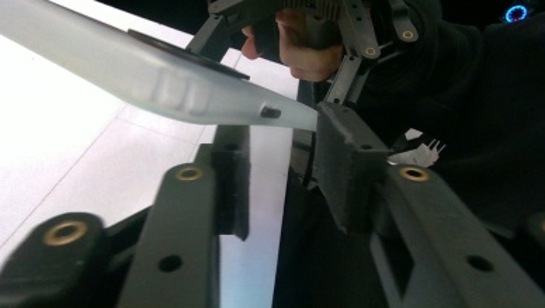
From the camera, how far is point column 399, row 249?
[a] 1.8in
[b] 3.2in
b
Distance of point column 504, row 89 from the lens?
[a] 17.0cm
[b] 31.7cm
b
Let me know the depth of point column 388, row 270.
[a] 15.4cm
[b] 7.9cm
b
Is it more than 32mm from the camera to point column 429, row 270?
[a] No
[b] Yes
b
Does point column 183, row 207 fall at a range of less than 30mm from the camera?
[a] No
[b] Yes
a
